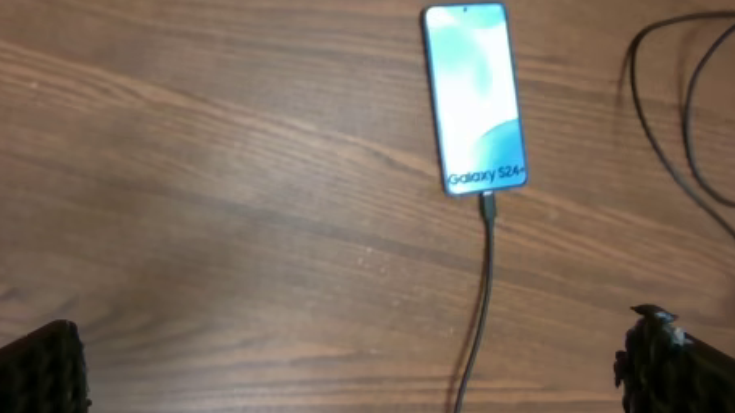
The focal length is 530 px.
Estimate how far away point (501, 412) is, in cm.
44.2
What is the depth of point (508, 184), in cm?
43.9
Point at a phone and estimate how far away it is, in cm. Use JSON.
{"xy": [469, 45], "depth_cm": 43.5}
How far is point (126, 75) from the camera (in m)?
0.38
